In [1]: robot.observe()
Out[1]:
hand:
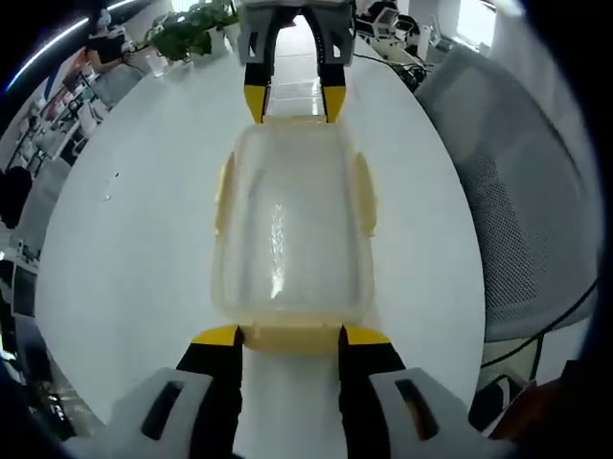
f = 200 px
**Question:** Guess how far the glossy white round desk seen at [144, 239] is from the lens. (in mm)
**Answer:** roughly 214 millimeters

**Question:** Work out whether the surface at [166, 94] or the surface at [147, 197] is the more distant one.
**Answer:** the surface at [166, 94]

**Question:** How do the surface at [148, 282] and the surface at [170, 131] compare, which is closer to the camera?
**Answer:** the surface at [148, 282]

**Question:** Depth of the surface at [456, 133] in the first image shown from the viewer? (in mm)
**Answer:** roughly 236 millimeters

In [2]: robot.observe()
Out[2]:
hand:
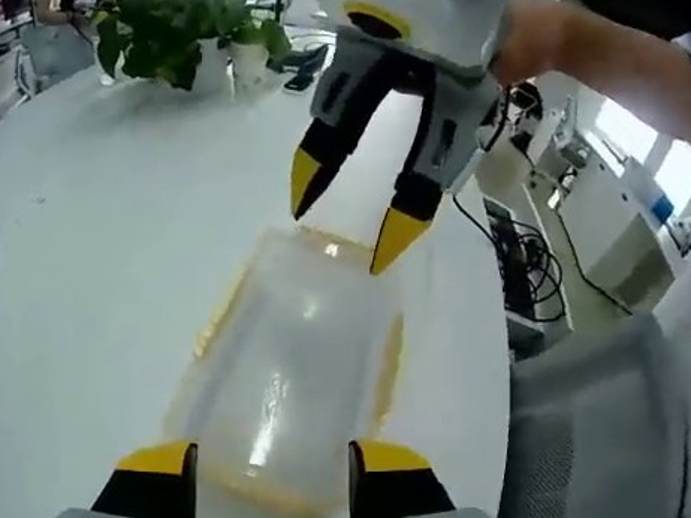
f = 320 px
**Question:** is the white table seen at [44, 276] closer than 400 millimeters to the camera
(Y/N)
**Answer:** Y

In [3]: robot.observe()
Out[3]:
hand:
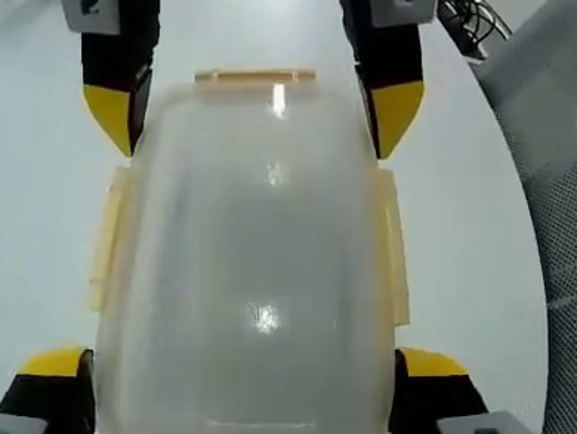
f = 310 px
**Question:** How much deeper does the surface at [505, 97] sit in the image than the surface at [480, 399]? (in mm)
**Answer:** roughly 182 millimeters

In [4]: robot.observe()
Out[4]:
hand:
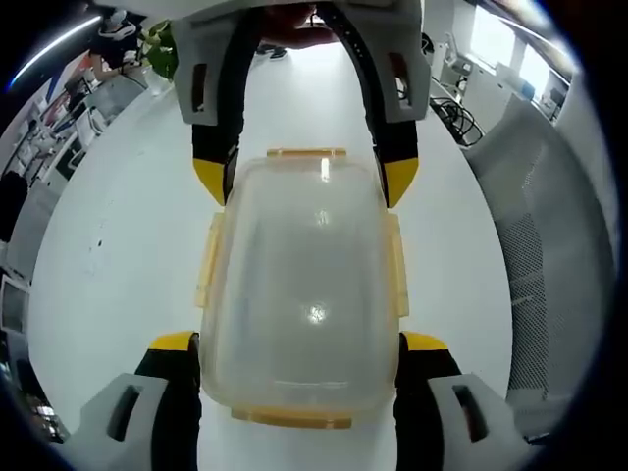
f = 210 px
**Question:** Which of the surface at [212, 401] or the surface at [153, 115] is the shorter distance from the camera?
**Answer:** the surface at [212, 401]

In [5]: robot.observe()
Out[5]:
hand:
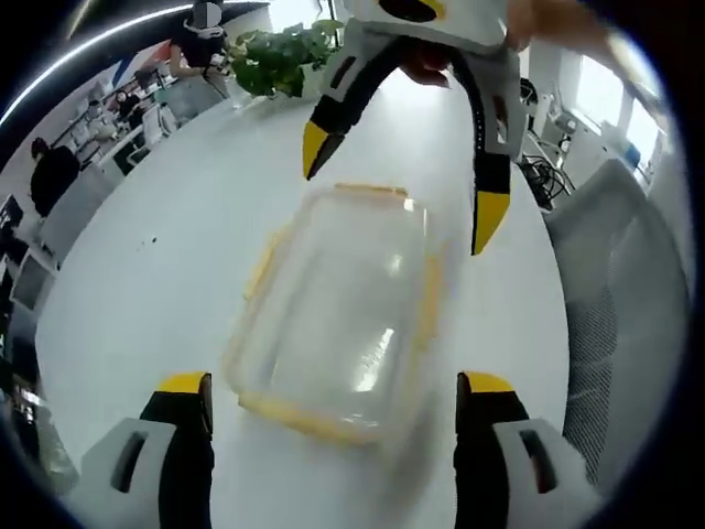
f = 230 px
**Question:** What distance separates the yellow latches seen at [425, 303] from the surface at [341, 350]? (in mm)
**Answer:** roughly 88 millimeters

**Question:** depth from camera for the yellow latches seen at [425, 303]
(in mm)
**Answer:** roughly 209 millimeters

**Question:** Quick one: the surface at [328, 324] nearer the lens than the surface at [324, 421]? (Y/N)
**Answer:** N

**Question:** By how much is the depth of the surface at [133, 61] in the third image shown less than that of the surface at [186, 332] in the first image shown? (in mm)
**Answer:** 76 millimeters

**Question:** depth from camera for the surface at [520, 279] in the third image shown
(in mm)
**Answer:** roughly 184 millimeters

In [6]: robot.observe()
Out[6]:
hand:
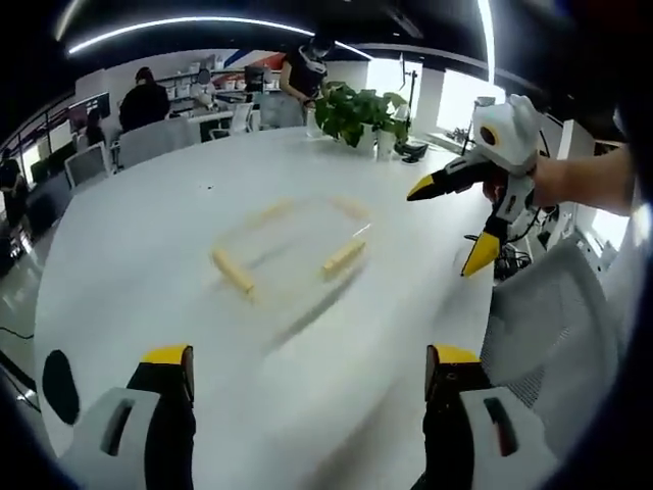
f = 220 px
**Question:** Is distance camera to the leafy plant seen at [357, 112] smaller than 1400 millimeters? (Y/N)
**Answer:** Y

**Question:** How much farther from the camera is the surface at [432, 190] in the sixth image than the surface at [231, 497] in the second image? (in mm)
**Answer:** 106 millimeters

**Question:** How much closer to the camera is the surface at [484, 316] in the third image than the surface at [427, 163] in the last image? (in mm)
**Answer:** 654 millimeters

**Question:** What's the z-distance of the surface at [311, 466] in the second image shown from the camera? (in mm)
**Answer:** roughly 188 millimeters

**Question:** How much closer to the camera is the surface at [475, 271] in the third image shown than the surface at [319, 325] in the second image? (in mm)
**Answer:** 78 millimeters

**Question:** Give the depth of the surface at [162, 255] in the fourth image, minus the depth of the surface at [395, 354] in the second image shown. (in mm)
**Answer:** -59 millimeters

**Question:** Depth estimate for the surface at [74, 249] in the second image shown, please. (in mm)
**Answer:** roughly 248 millimeters

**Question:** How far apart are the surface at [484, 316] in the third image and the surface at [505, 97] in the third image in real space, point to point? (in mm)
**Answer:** roughly 223 millimeters

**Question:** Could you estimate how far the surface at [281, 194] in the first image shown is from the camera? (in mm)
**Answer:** roughly 189 millimeters

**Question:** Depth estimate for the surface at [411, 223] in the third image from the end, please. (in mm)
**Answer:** roughly 203 millimeters

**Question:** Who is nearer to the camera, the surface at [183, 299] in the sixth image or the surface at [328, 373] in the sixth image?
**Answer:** the surface at [328, 373] in the sixth image

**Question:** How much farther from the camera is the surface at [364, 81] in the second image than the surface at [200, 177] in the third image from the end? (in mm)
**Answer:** 48 millimeters

